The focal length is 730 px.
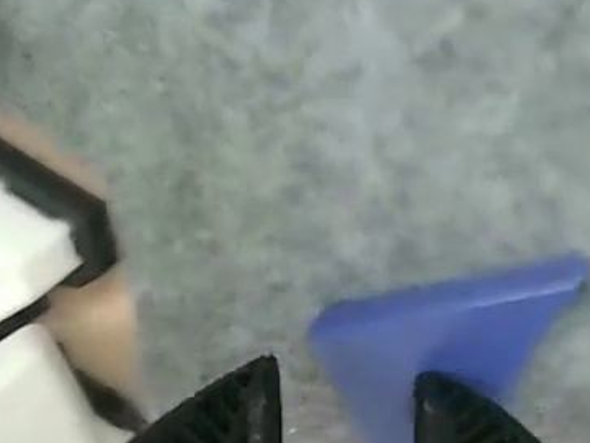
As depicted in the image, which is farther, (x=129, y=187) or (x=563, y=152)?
(x=129, y=187)

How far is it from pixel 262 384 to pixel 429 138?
4.8cm

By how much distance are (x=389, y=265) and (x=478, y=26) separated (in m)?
0.041

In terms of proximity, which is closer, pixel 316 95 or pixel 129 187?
pixel 316 95

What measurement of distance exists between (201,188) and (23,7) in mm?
41

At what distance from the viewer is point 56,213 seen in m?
0.147

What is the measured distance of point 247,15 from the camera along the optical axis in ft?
0.366

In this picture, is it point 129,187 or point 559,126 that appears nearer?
point 559,126

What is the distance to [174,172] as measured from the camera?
0.131 metres

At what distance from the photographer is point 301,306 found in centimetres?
13.3

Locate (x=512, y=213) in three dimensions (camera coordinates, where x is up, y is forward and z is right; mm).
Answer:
(1, 108, 32)

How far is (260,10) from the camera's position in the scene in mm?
111

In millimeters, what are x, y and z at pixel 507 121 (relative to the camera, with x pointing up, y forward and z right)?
(14, 102, 30)

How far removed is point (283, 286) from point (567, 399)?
5.3 cm

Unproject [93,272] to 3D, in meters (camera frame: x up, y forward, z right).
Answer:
(-0.010, 0.152, -0.040)

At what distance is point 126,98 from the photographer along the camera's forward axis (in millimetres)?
128

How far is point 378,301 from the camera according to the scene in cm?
12.5

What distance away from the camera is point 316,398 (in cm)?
14.3

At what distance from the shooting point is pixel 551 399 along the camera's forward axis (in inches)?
4.73

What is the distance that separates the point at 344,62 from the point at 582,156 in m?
0.036

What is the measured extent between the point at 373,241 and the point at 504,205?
0.075 feet
